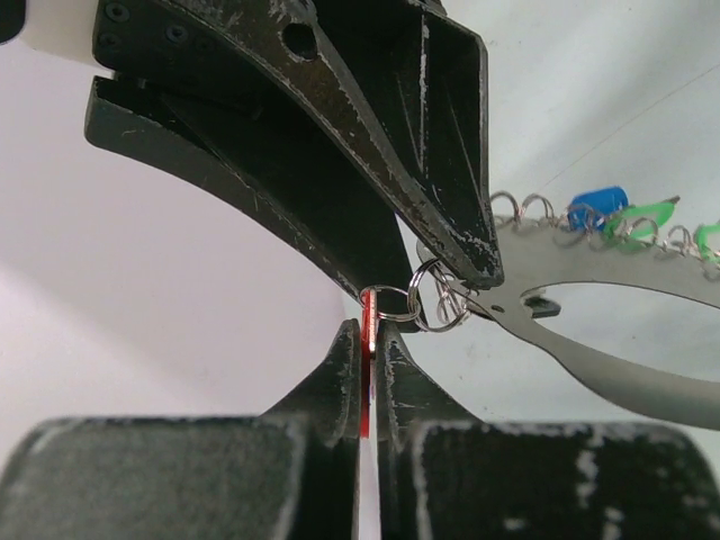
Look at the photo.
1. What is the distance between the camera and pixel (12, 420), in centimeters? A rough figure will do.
57 centimeters
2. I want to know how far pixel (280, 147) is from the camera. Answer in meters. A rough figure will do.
0.16 meters
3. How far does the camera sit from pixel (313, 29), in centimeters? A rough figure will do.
11 centimeters
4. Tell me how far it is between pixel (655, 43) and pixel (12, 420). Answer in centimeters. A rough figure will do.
74 centimeters
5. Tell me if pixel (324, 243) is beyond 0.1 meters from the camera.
yes
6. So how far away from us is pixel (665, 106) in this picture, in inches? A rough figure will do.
14 inches
